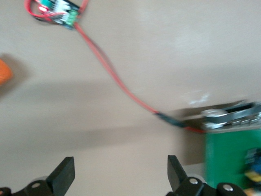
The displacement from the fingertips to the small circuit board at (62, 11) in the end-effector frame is 88 mm left, 181 mm up and 72 mm forward.
